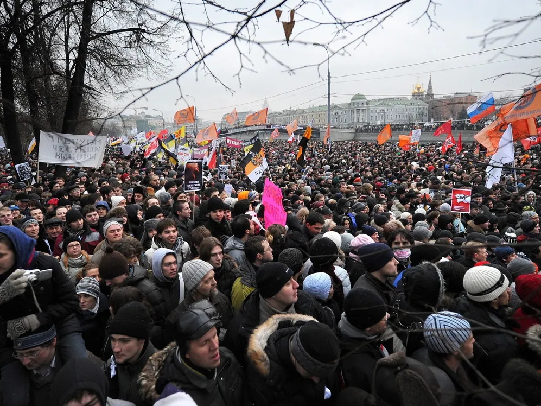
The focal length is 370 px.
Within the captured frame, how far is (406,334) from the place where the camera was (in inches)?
103

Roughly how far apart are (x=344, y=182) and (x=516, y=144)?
1447 centimetres

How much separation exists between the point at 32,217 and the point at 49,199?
101 inches

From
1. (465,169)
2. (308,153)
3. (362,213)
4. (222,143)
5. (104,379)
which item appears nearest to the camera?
(104,379)

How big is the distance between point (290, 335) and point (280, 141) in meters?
65.3

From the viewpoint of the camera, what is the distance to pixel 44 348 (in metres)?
2.18

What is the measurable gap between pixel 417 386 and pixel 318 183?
13.2m

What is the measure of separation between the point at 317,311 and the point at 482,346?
3.60 ft

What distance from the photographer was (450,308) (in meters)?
3.04

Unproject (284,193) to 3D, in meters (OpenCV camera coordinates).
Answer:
(0.41, -0.28, 10.92)

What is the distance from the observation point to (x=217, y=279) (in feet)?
12.1

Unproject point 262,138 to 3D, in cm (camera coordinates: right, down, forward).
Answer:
(-143, -1205, 6999)

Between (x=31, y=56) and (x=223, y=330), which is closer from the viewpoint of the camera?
(x=223, y=330)

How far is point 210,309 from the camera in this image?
234 centimetres

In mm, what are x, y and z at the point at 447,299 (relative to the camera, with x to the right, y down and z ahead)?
(1475, 801, 3118)

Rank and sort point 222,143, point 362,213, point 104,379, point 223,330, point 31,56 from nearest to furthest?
point 104,379 → point 223,330 → point 362,213 → point 31,56 → point 222,143

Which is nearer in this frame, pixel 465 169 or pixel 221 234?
pixel 221 234

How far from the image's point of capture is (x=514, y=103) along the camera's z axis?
74.9 inches

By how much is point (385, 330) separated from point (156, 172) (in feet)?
43.1

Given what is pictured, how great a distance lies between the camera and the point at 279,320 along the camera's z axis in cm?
228

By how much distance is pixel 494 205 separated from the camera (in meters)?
8.46

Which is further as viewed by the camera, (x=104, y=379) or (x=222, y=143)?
(x=222, y=143)

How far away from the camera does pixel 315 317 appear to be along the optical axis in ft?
9.26
